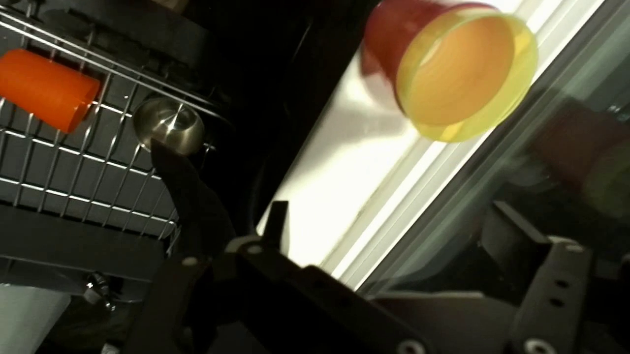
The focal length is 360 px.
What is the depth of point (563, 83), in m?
0.288
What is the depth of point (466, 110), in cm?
21.0
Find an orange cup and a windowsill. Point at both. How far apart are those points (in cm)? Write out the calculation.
Orange cup: pixel (47, 91), depth ≈ 40.2 cm
Windowsill: pixel (339, 196), depth ≈ 37.7 cm
Offset in the image plane ≈ 34.4 cm
Depth offset = 40.2 − 37.7 = 2.5 cm
Straight-line distance = √(offset in the image plane² + depth offset²) = √(34.4² + 2.5²) = 34.5 cm
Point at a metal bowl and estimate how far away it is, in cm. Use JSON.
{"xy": [170, 123], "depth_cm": 49.0}
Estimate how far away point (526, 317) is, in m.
0.077
